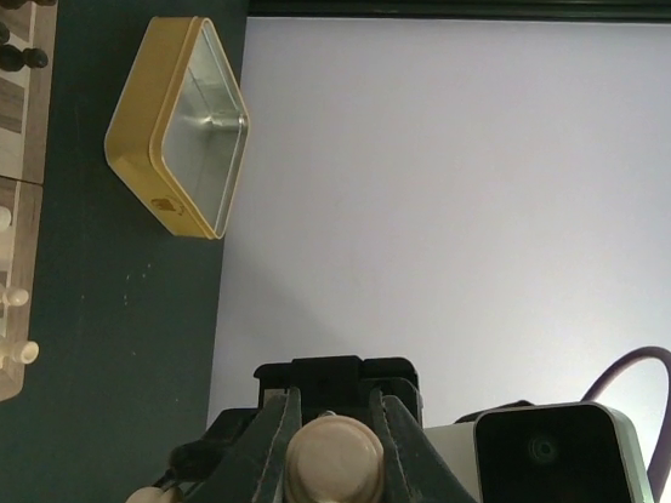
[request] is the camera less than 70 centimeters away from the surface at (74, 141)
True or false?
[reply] true
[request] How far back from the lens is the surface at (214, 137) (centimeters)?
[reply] about 63.5 centimeters
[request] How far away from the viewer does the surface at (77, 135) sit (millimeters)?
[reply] about 387 millimeters
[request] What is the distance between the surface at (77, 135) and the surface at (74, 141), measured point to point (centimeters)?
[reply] about 0.6 centimeters
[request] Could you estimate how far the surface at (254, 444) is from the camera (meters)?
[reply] about 0.068 meters
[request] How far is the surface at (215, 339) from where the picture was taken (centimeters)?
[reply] about 78.0 centimeters
